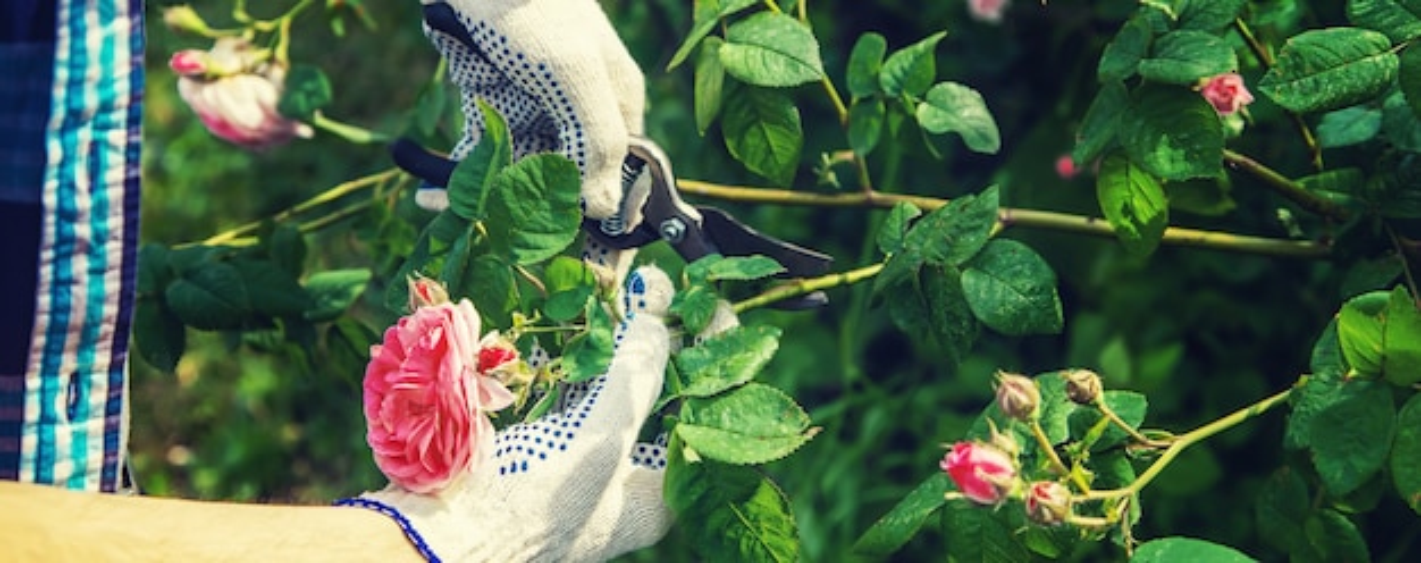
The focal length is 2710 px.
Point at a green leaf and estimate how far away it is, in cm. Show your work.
Location: (1331, 69)
Opposite edges: (1258, 85), (1394, 55)
Size in the image = √((1394 − 1258)² + (85 − 55)²) = 139 px
Actual size ≈ 5.8 cm
Depth = focal length × actual size ÷ size in the image = 2710 × 5.8 ÷ 139 = 113.1 cm
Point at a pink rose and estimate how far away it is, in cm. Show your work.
Location: (430, 398)
Opposite edges: (421, 491), (439, 305)
Size in the image = √((439 − 421)² + (491 − 305)²) = 187 px
Actual size ≈ 7.5 cm
Depth = focal length × actual size ÷ size in the image = 2710 × 7.5 ÷ 187 = 108.7 cm
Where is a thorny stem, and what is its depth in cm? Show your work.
Location: (1013, 216)
Opposite edges: (677, 180), (1326, 253)
Size in the image = √((1326 − 677)² + (253 − 180)²) = 653 px
Actual size ≈ 31.6 cm
Depth = focal length × actual size ÷ size in the image = 2710 × 31.6 ÷ 653 = 131.1 cm
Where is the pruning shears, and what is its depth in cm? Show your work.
Location: (659, 219)
Opposite edges: (391, 146), (827, 264)
Size in the image = √((827 − 391)² + (264 − 146)²) = 452 px
Actual size ≈ 20.9 cm
Depth = focal length × actual size ÷ size in the image = 2710 × 20.9 ÷ 452 = 125.3 cm
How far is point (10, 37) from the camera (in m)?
1.147
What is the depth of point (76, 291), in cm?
113.8
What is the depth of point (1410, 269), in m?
1.277
